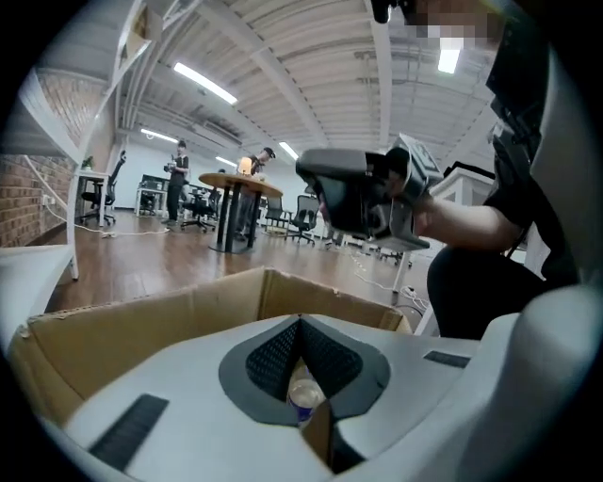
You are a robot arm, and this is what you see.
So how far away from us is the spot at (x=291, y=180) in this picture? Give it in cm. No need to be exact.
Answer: 455 centimetres
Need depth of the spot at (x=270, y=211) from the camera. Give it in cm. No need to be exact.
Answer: 329 centimetres
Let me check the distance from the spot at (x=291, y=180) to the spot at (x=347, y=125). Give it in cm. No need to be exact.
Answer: 239 centimetres
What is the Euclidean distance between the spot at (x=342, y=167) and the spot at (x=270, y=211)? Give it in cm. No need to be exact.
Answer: 331 centimetres
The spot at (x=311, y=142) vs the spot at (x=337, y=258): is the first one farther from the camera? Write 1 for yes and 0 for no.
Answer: 1
